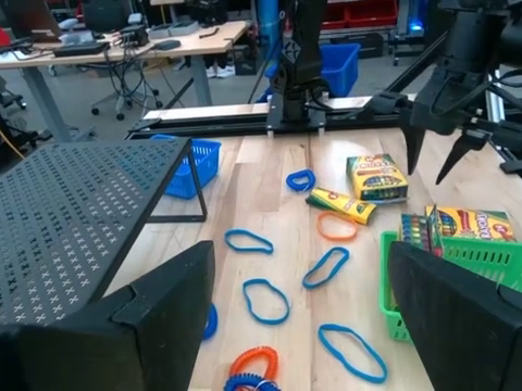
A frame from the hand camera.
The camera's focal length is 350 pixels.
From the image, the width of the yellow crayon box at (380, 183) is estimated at 80 millimeters.
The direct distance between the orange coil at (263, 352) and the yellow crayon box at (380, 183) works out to 306 millimeters.
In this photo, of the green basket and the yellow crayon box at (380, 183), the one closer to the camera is the green basket.
